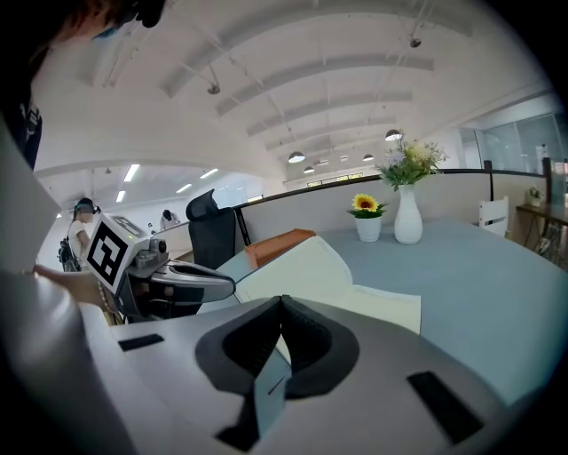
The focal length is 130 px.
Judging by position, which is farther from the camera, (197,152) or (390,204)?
(197,152)

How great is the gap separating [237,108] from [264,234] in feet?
12.12

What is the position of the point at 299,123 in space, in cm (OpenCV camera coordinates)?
(49.8, -334.6, 349.0)

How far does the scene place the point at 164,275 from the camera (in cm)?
12.1

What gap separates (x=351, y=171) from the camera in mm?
5004

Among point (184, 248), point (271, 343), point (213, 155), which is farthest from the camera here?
point (213, 155)

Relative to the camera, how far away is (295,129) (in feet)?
12.40

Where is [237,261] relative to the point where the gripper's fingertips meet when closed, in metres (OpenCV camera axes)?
(-0.201, 0.086, 0.472)

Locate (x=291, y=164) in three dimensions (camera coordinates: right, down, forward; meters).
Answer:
(0.355, -2.911, 5.550)

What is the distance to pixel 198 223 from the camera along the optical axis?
0.87m

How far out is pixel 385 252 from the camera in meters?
0.36

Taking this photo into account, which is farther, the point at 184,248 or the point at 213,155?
the point at 213,155

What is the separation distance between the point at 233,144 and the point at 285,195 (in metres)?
3.92

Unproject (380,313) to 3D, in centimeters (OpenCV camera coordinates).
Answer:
(16.4, 13.9, 17.6)

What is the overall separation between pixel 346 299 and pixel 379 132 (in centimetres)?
627.9

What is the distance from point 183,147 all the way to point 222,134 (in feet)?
4.51

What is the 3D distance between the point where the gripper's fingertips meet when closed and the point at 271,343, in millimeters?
40

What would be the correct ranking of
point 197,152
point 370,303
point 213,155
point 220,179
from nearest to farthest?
1. point 370,303
2. point 197,152
3. point 213,155
4. point 220,179

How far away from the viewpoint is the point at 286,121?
330.9cm

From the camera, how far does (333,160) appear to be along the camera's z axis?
5.10 metres

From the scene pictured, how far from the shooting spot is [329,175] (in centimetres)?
533.2

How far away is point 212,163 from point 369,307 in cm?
374.5

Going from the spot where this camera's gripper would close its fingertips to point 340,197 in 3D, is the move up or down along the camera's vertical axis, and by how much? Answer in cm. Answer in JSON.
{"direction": "up", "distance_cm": 22.2}

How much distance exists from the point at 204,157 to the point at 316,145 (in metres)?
4.16

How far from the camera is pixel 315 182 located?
5.61 meters

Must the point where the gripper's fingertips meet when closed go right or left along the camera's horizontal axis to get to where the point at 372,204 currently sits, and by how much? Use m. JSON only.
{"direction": "right", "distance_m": 0.327}

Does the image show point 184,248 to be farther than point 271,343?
Yes
